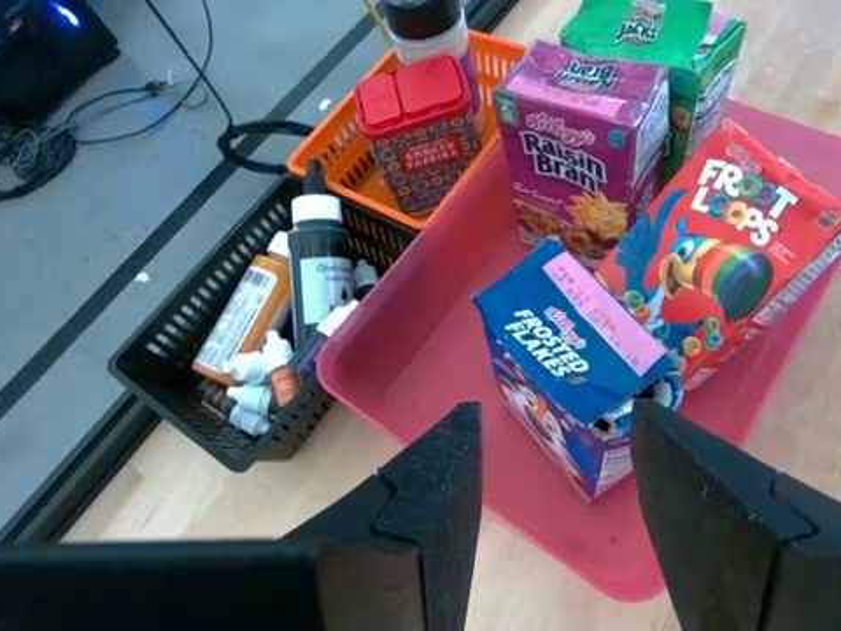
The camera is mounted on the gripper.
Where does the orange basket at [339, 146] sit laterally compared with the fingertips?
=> The horizontal offset in the image from the tool tip to the orange basket at [339, 146] is 11.7 centimetres to the left.
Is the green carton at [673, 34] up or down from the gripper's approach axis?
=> In the gripper's own frame, pointing straight at the green carton at [673, 34] requires the gripper to move up.
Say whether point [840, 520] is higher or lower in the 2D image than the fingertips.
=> In the 2D image, point [840, 520] appears lower than the fingertips.
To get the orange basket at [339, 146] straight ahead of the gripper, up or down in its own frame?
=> In gripper coordinates, pointing straight at the orange basket at [339, 146] requires the gripper to move up.
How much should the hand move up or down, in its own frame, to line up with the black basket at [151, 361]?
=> In gripper coordinates, the vertical correction needed to align with the black basket at [151, 361] is 7.5 centimetres down.
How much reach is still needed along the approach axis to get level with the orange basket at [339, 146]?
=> The forward distance from the fingertips along the gripper's axis to the orange basket at [339, 146] is 29.2 centimetres.
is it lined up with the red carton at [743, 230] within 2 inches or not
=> no
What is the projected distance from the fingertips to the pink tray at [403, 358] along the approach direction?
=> The approach depth from the fingertips to the pink tray at [403, 358] is about 20.6 centimetres.
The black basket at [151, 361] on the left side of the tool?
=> yes
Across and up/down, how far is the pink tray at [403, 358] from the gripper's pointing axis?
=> To center the pink tray at [403, 358] on the tool axis, the gripper moves 6.7 centimetres to the left and 7.7 centimetres down.
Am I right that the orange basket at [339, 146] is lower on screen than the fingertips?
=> No.
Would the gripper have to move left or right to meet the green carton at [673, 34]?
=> From the hand's current position, the green carton at [673, 34] is to the right.
